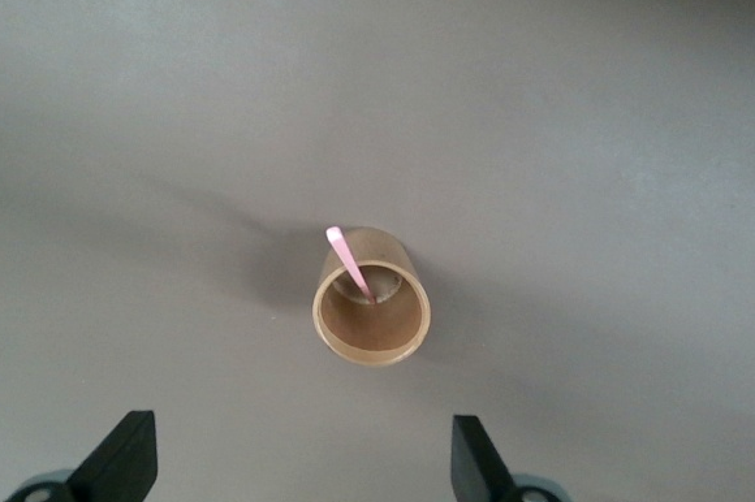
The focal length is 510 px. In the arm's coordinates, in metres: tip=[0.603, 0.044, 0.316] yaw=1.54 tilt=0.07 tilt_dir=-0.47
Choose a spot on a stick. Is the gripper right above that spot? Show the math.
Stick: pixel (349, 262)
Spot straight below the gripper: (331, 278)
Gap right in the image ≈ 0.012 m
Gap up in the image ≈ 0.019 m
Image right, in the arm's axes = (cos(yaw), sin(yaw)) = (cos(1.54), sin(1.54)) = (0.031, 1.000)
Image up, in the arm's axes = (-sin(yaw), cos(yaw)) = (-1.000, 0.031)
Move = gap right × image right + gap up × image up = 0.012 × (0.031, 1.000) + 0.019 × (-1.000, 0.031) = (-0.019, 0.013) m
Target = tip + move = (0.603, 0.044) + (-0.019, 0.013) = (0.584, 0.057) m
Distance to move = √((-0.019)² + 0.013²) = 0.023 m
Lined up (within 0.02 m)? 0.023 ≥ 0.02, so no
